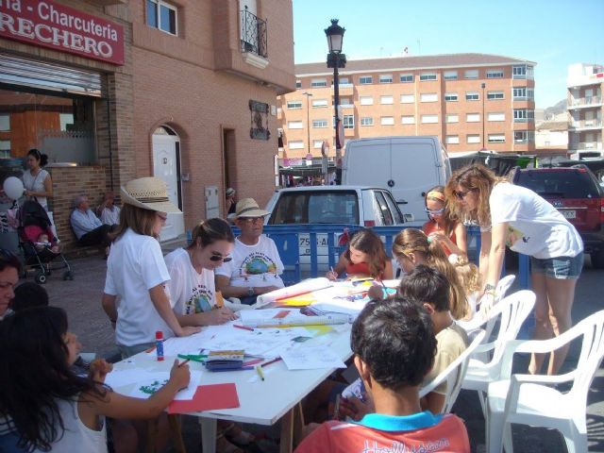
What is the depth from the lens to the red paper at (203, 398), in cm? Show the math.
Edges: (167, 409), (239, 400)
Actual size across the line of sight ≈ 31.6 cm
Size in the image = √((239 - 167)² + (409 - 400)²) = 73 px
Focal length ≈ 600 px
Depth = focal length × actual size / size in the image = 600 × 31.6 / 73 = 259.7 cm
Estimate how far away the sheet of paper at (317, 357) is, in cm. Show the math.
Edges: (281, 358), (340, 356)
Actual size across the line of sight ≈ 30.7 cm
Size in the image = √((340 - 281)² + (358 - 356)²) = 59 px
Depth = focal length × actual size / size in the image = 600 × 30.7 / 59 = 312.2 cm
